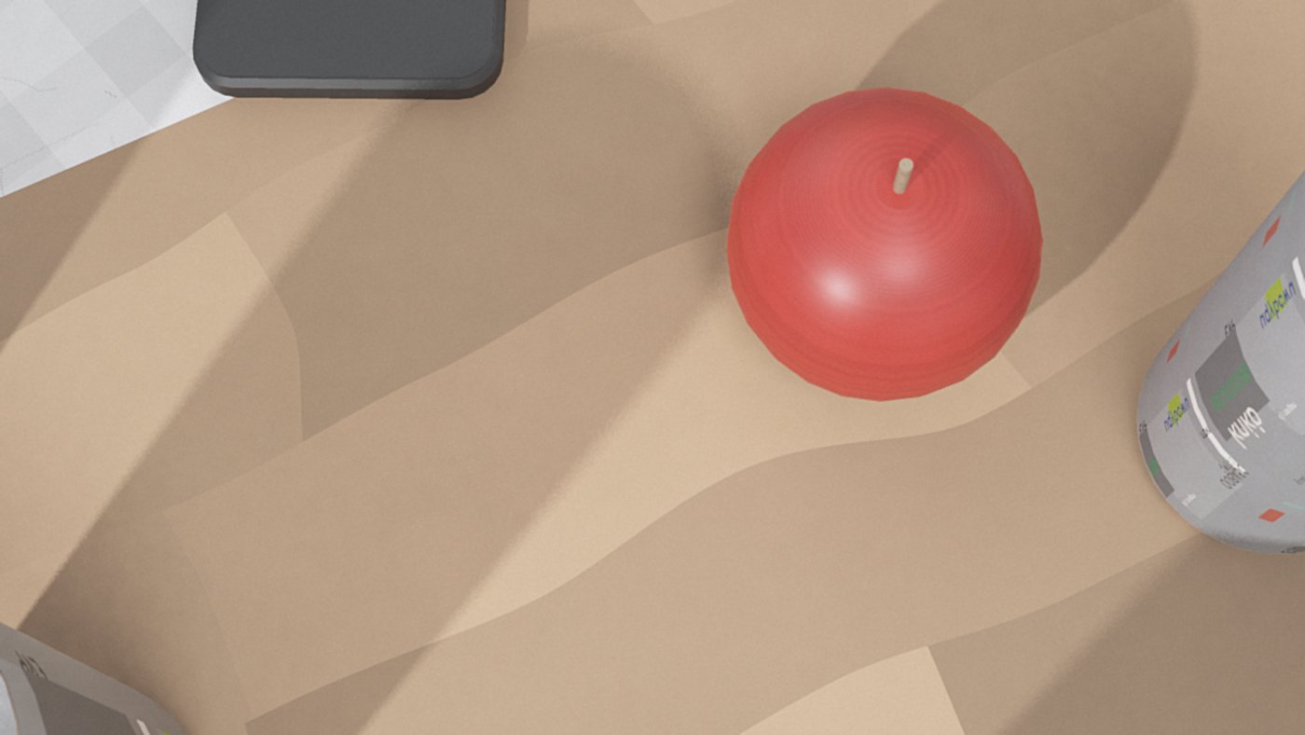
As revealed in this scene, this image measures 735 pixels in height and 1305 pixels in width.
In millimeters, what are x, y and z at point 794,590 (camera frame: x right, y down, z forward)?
(29, 46, 375)

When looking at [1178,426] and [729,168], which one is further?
[729,168]

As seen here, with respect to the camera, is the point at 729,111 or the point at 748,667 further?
the point at 729,111

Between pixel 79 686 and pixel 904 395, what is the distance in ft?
0.53

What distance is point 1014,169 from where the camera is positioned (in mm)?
352

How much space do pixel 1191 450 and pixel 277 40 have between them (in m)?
0.21

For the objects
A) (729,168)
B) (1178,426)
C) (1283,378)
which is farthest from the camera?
(729,168)

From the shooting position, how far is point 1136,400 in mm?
387

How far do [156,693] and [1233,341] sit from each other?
21.9 cm

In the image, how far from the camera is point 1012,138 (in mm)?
406

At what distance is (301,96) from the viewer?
408 millimetres

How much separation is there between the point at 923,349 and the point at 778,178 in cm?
4.2

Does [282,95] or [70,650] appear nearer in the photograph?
[70,650]

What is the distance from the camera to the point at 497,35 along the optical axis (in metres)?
0.41

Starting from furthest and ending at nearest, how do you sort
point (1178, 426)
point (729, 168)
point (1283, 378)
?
point (729, 168) > point (1178, 426) > point (1283, 378)

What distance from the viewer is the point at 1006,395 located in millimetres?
387

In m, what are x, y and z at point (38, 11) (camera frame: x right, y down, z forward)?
(-0.140, -0.081, 0.419)

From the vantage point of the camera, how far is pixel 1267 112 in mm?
407

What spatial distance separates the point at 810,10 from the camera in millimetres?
416

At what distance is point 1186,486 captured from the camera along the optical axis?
362 mm

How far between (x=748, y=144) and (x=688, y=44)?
2.8cm

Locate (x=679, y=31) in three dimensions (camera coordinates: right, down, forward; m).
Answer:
(0.006, -0.076, 0.415)

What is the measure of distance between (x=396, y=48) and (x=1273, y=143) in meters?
0.20
